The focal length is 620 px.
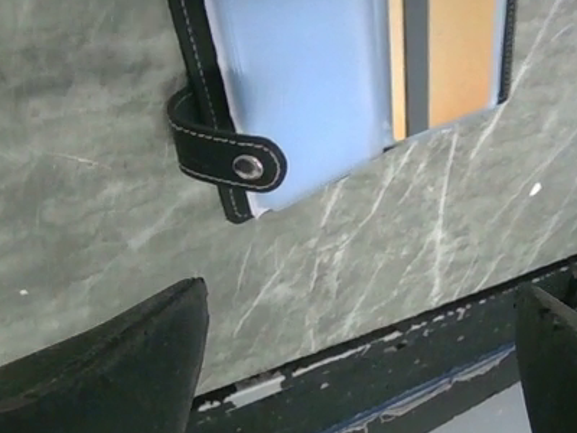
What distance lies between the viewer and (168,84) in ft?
0.72

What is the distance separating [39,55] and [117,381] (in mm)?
124

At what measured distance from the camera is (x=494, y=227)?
0.38 metres

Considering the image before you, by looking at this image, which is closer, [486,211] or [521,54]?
[521,54]

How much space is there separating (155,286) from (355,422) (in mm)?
190

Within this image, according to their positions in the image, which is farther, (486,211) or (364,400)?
(364,400)

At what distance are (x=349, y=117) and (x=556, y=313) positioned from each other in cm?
15.8

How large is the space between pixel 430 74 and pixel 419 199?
3.17 inches

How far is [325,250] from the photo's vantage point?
0.30 metres

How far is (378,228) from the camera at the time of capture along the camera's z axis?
31.7 centimetres

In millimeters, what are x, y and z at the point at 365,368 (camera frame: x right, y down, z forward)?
(47, 92, 373)

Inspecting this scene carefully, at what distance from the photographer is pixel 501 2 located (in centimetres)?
26.1

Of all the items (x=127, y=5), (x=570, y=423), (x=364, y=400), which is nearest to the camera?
(x=570, y=423)

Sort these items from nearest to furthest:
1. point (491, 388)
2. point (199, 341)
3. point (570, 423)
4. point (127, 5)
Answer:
1. point (570, 423)
2. point (199, 341)
3. point (127, 5)
4. point (491, 388)

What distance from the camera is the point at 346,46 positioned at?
0.779 feet

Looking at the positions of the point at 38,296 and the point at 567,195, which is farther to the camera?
the point at 567,195

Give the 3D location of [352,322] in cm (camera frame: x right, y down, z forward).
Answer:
(3.6, 5.9, 34.3)

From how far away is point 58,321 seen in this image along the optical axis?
0.24m

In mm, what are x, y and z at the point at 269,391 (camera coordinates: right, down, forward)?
(-9, 92, 329)

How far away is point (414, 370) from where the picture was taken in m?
0.41

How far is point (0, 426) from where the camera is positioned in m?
0.07

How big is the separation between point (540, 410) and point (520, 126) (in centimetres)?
25.6

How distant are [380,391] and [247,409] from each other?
104 millimetres
